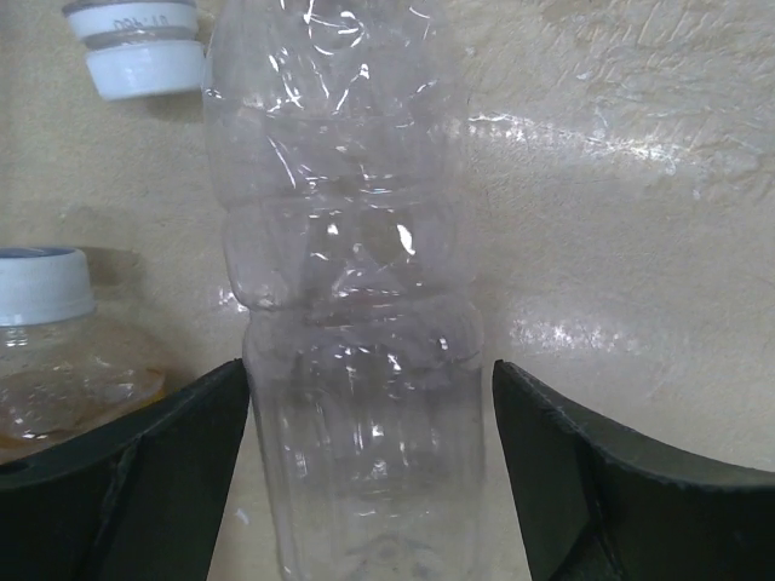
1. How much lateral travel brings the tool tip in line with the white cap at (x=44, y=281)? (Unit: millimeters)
90 millimeters left
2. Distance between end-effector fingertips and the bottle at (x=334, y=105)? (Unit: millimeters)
approximately 83 millimeters
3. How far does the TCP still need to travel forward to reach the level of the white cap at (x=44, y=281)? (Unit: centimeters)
approximately 1 centimeter
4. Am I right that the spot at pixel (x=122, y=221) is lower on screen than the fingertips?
no
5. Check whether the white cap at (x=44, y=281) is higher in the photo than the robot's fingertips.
yes
